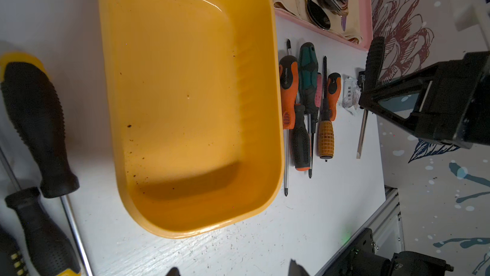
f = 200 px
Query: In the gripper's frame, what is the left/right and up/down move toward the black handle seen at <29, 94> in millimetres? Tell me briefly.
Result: Go 137 mm to the left and 64 mm up.
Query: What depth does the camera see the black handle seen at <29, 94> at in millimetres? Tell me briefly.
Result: Around 134 mm.
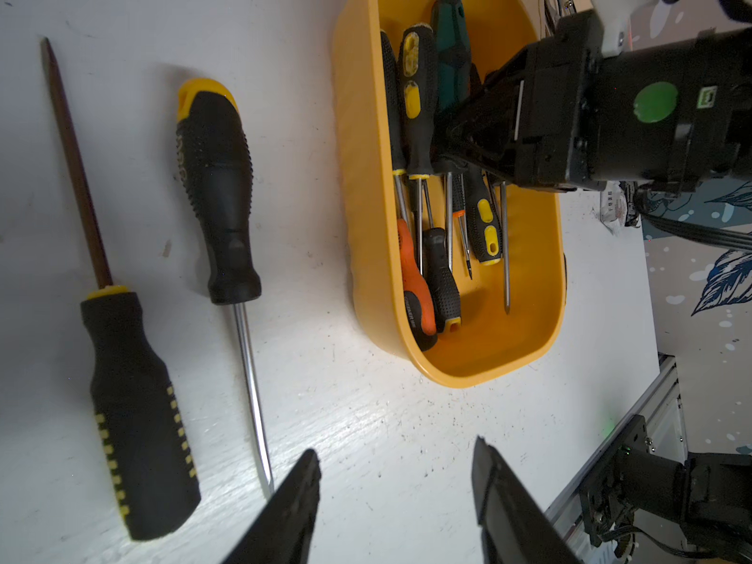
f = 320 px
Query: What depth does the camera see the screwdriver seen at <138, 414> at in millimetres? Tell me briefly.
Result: Around 120 mm.
